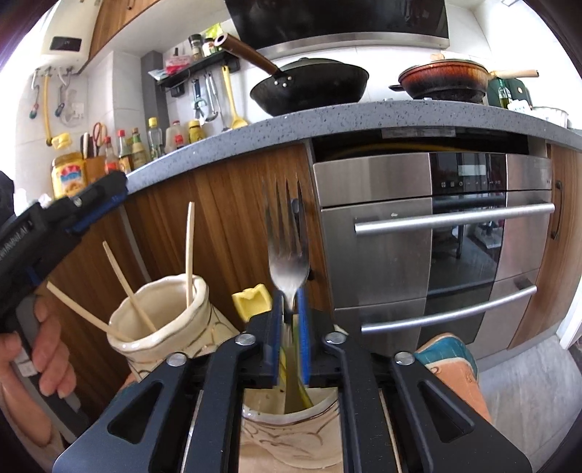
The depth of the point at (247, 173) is 36.6 centimeters.
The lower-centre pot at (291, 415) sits 8.0 centimeters from the camera.
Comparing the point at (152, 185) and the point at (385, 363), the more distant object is the point at (152, 185).
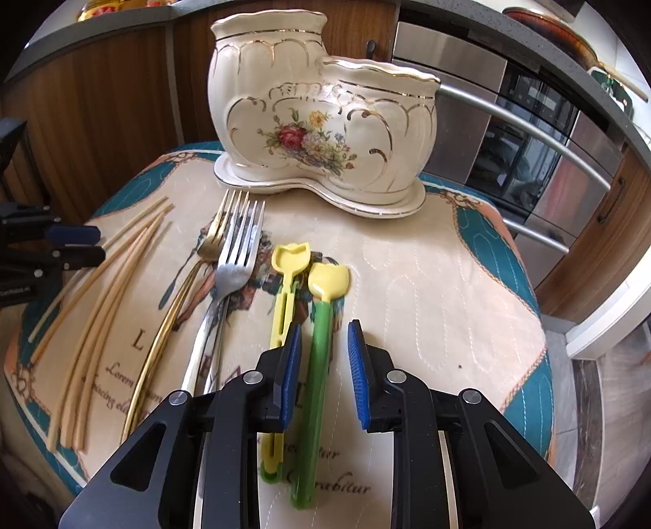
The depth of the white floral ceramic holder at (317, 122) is 13.6 centimeters.
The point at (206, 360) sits 11.3 centimeters from the camera.
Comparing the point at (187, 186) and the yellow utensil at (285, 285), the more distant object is the point at (187, 186).
